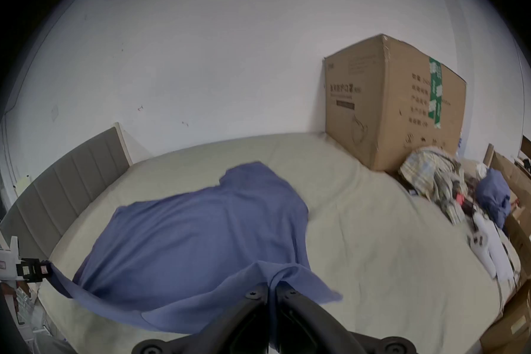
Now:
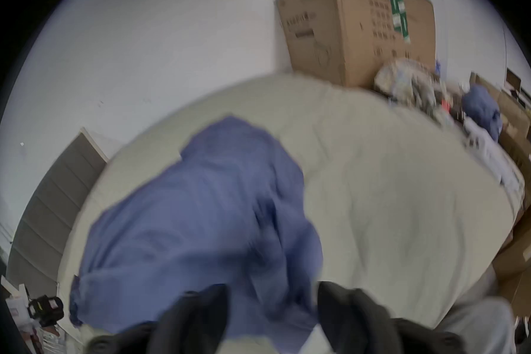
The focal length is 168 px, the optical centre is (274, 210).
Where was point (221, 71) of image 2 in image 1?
[259, 119]
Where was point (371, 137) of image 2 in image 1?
[386, 239]
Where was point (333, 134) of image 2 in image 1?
[354, 231]
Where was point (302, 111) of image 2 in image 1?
[330, 196]
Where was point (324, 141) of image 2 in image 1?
[344, 237]
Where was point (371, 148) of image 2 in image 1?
[384, 251]
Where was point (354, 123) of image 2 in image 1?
[374, 220]
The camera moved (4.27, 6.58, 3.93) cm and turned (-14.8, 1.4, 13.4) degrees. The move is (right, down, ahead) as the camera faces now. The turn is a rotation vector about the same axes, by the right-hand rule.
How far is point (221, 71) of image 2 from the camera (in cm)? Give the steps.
Same point in image 1: (259, 119)
Lens distortion: too large to triangulate
Depth ≈ 74.6 cm
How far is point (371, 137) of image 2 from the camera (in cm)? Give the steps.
Same point in image 1: (386, 239)
Lens distortion: too large to triangulate
Depth ≈ 27.0 cm
